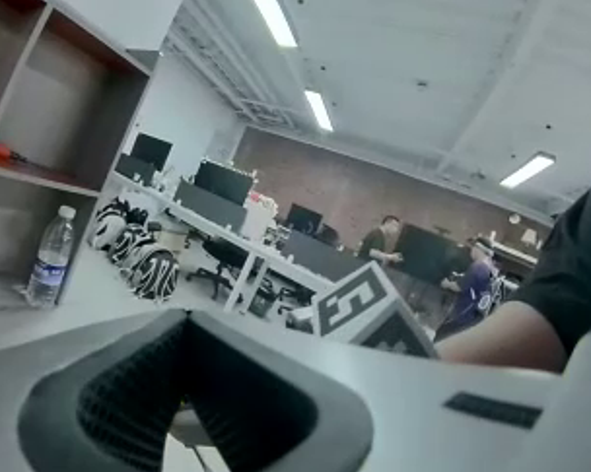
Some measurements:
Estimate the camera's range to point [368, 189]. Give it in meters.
~5.03 m

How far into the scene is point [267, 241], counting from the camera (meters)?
~2.76 m

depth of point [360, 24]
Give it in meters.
~2.41 m

